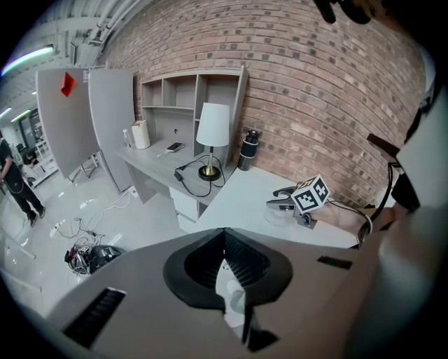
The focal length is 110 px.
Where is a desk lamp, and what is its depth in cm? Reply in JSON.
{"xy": [215, 116], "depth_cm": 39.9}
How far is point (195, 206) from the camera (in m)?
0.586
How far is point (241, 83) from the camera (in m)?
0.424
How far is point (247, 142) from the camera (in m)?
0.579
